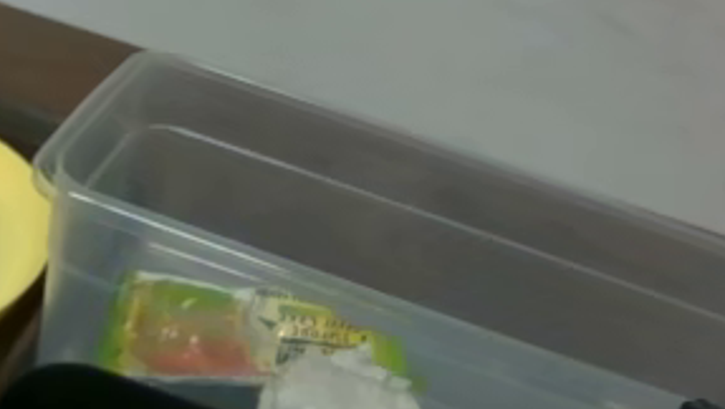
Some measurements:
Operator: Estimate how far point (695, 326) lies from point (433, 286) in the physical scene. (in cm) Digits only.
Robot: 11.6
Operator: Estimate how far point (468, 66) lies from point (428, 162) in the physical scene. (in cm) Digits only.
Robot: 25.9
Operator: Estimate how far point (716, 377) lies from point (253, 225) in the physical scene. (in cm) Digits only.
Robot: 21.9
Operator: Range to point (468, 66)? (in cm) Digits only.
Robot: 60.8
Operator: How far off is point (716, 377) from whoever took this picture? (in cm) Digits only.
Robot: 39.7
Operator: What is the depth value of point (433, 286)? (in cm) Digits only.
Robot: 39.2
